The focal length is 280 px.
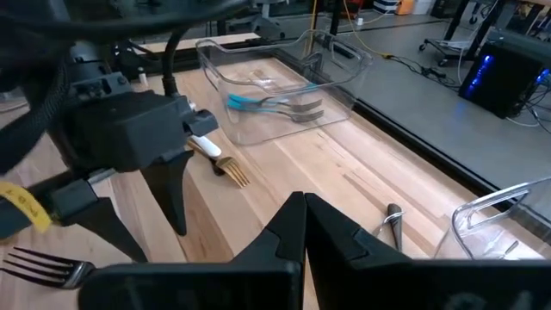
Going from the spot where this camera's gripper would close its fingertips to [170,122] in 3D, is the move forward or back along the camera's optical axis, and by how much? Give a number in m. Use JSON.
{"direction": "forward", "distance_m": 0.075}

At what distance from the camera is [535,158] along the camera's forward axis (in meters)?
1.971

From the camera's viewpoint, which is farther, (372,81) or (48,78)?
(372,81)

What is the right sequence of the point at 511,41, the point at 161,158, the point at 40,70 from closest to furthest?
the point at 40,70
the point at 161,158
the point at 511,41

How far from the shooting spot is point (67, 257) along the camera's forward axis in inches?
10.36

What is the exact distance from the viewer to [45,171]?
1.120 feet

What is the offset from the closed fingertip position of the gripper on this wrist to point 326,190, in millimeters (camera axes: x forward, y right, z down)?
(253, 48, 28)

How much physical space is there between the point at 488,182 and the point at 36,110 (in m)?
0.474

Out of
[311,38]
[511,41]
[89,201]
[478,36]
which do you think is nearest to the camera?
[89,201]

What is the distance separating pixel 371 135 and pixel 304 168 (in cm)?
15.0

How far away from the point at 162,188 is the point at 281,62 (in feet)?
1.642

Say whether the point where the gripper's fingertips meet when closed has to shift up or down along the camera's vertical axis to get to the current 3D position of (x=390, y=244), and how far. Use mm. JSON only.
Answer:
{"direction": "down", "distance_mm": 81}

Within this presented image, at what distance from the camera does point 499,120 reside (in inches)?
92.95

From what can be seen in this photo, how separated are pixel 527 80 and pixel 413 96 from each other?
828mm

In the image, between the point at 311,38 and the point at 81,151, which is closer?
the point at 81,151

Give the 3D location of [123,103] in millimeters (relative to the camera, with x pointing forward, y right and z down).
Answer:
(184, -104, -34)

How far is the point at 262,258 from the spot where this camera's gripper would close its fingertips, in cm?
5.3

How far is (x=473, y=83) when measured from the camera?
2560 millimetres

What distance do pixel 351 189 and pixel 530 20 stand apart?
11.518 ft

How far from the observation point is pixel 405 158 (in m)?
0.429

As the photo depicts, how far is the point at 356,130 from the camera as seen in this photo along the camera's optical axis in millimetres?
476

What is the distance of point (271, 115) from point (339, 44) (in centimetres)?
22.1

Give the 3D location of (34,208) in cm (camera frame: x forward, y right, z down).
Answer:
(16.2, -14.5, 3.2)

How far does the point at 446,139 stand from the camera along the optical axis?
2080 millimetres

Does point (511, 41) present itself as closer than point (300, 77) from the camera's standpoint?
No

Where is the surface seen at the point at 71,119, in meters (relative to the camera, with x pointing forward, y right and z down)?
(0.186, -0.142, -0.024)

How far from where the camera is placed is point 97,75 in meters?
0.199
